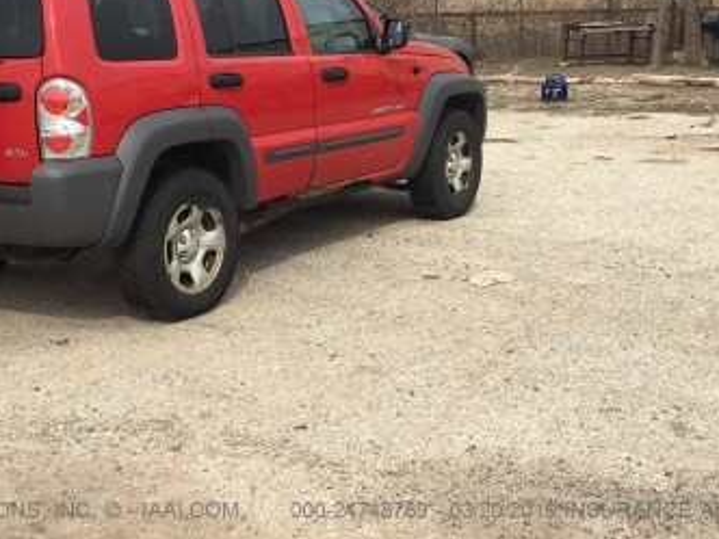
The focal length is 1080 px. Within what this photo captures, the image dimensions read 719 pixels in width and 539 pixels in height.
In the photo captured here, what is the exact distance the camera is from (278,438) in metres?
4.05

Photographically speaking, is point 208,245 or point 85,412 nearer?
point 85,412

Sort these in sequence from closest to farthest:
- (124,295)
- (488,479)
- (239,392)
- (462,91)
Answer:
1. (488,479)
2. (239,392)
3. (124,295)
4. (462,91)

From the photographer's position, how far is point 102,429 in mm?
4097

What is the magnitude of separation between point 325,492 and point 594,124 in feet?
36.3

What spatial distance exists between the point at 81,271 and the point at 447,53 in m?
3.07

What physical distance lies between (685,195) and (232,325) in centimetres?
473

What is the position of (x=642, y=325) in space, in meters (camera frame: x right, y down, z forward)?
(1.37, 0.27, 5.36)

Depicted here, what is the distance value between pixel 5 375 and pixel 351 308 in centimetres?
182

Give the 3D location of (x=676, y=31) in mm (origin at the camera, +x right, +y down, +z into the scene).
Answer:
(7958, -6011, 27670)

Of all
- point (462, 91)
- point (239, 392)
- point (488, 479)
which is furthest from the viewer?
point (462, 91)

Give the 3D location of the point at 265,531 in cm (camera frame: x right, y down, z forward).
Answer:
(-30, 82, 337)

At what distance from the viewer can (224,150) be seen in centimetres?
552

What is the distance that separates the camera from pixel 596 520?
3.46 m

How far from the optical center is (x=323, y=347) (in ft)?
16.5

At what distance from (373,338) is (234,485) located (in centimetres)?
161

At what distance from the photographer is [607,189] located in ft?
29.7

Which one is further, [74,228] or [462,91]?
[462,91]

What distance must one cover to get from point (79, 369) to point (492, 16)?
24607 millimetres

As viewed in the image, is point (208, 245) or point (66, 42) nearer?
point (66, 42)

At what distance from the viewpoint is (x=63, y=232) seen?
4713mm

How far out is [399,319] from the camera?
5.45 meters

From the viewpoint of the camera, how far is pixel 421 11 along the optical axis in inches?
1210
